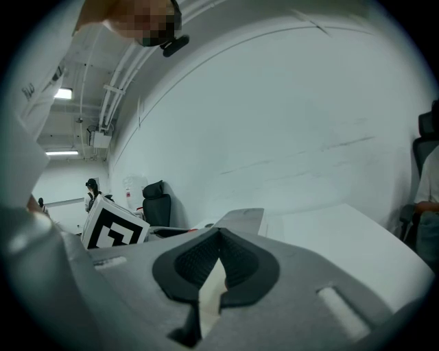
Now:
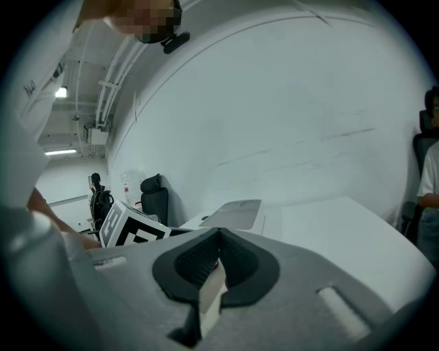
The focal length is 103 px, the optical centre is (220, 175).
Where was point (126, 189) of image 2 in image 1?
[128, 194]
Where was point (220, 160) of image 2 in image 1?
[223, 168]
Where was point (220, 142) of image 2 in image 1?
[224, 151]
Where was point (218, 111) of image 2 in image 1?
[222, 121]
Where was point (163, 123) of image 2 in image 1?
[167, 130]
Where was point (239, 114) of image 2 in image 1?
[243, 124]
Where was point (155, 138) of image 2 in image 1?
[159, 145]
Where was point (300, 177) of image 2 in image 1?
[301, 186]
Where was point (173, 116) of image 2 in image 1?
[177, 124]
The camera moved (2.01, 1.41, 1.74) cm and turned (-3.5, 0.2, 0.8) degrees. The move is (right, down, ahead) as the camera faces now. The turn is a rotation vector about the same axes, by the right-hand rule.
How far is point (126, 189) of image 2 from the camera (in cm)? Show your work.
Match in image 1: (128, 194)
Lens distortion: too large to triangulate
Depth ≈ 102.0 cm
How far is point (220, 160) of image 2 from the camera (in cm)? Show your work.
Match in image 1: (223, 168)
Lens distortion: small
Corrected for the turn = (223, 168) rotated by (3.5, -0.2, -0.8) degrees = (223, 162)
Disparity in x = 223 − 220 = 3 px, too small to triangulate
Depth ≈ 65.9 cm
